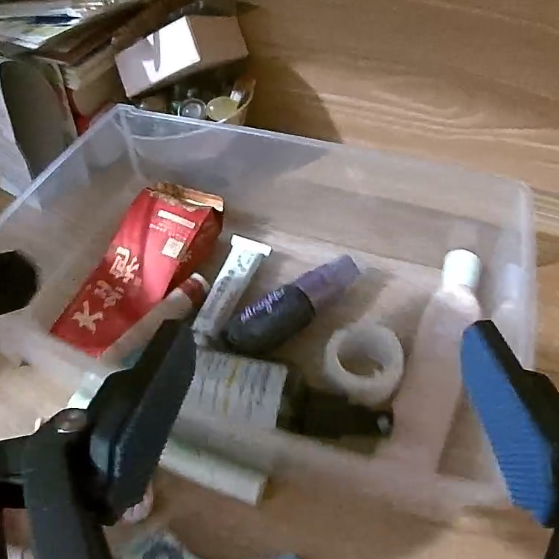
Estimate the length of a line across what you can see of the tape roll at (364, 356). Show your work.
Physical span ≈ 3.8 cm
Edge pixels: (325, 345), (400, 378)
Apparent span = √((400 - 325)² + (378 - 345)²) = 82 px
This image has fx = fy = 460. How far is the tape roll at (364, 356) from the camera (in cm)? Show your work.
Distance from the camera = focal length × physical span / apparent span = 460 × 3.8 / 82 = 21.3 cm
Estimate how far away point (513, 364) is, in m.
0.09
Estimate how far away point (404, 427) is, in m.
0.20
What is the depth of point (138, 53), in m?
0.29
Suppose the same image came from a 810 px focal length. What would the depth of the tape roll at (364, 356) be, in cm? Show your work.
Distance from the camera = focal length × physical span / apparent span = 810 × 3.8 / 82 = 37.5 cm
